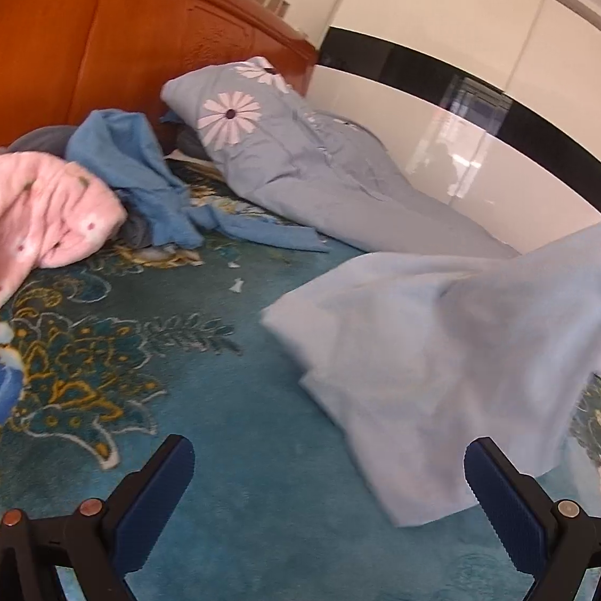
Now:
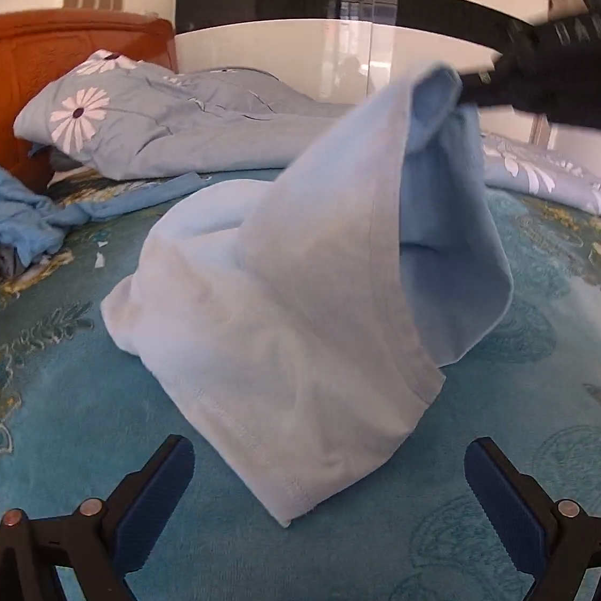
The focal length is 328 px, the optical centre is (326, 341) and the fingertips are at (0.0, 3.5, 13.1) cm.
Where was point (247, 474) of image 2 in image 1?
[387, 495]
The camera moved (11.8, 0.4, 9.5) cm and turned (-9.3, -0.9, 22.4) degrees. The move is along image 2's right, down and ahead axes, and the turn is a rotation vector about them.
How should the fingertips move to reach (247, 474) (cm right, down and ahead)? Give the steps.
Match in image 1: (387, 495)
Lens distortion: too large to triangulate
Depth by eye ≈ 14.5 cm
Right of the camera ≈ -3.8 cm
Down from the camera ≈ 6.4 cm
Offset = (right, down, depth) - fingertips = (-3.8, 6.4, 14.5) - (0.0, 3.5, 13.1) = (-3.8, 2.9, 1.4) cm
Between the fingers? no
